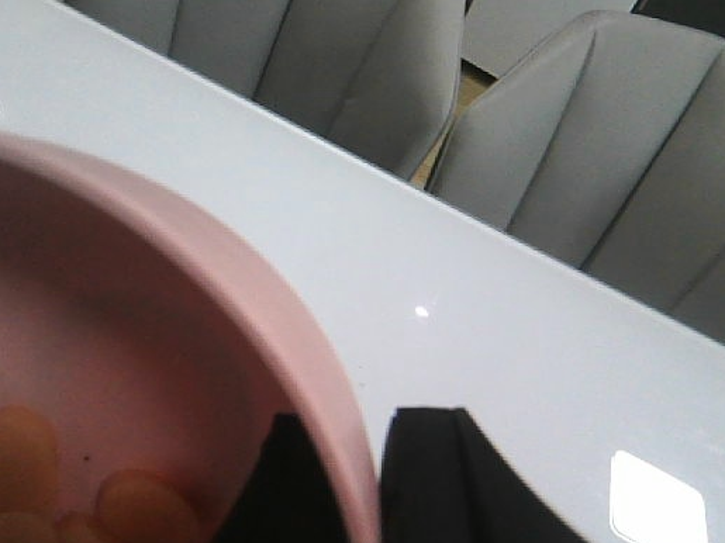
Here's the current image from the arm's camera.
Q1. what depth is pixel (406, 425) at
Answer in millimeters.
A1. 112 mm.

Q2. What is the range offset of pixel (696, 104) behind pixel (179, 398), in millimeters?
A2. 684 mm.

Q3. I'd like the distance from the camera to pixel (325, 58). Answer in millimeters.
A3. 890 mm.

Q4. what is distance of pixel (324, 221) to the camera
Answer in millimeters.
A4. 542 mm.

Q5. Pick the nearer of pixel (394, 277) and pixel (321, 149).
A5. Pixel (394, 277).

